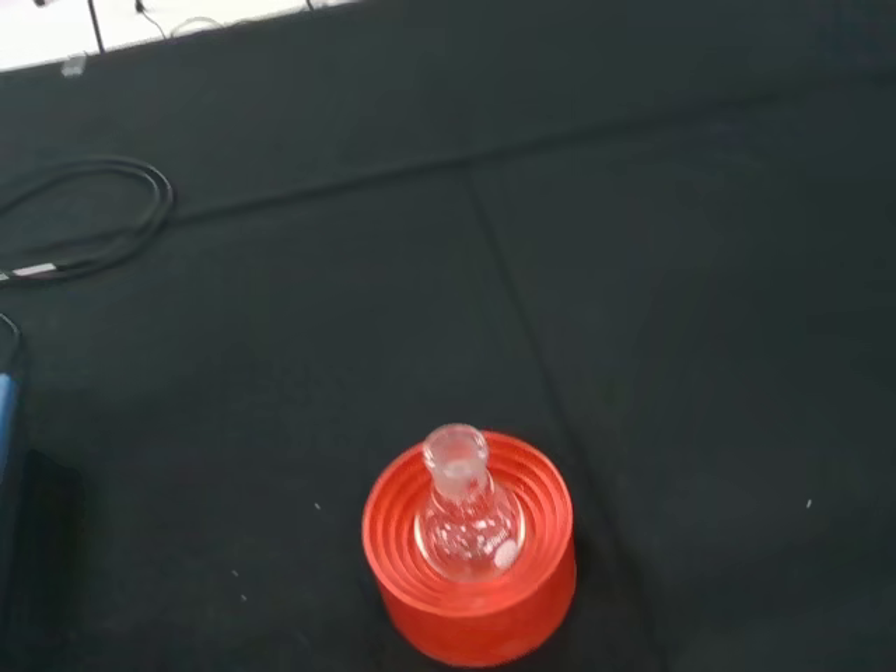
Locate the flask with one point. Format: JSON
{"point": [461, 513]}
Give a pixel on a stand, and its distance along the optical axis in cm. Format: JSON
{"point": [472, 599], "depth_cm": 35.9}
